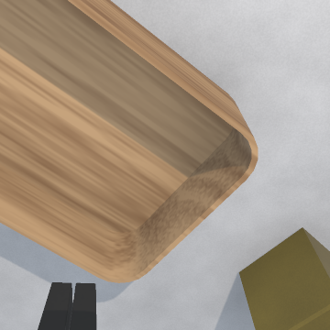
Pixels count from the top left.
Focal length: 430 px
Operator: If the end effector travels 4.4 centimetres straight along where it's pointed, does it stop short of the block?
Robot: yes
